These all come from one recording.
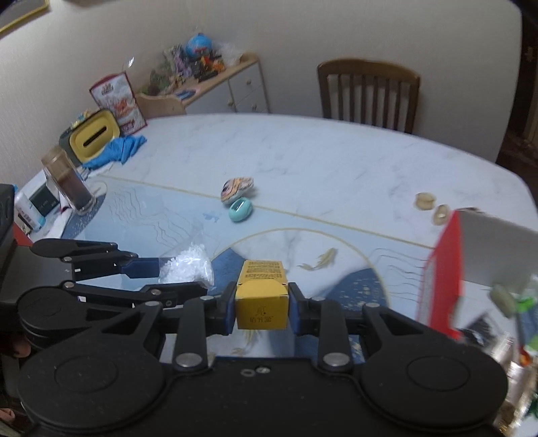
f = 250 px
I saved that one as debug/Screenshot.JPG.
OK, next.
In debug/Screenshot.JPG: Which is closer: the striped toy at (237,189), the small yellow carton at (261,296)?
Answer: The small yellow carton.
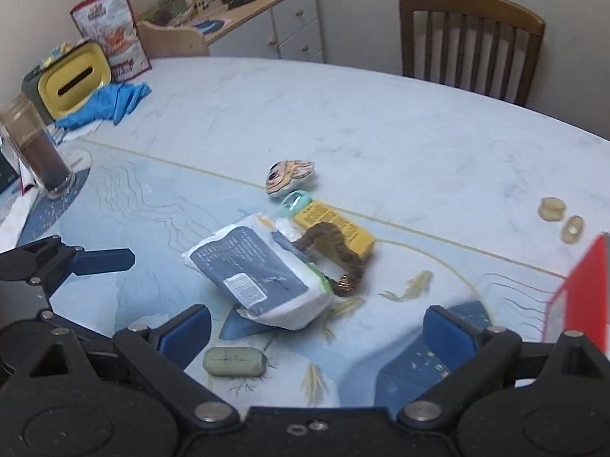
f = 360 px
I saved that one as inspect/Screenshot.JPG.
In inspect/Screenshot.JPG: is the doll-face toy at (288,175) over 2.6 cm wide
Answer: Yep.
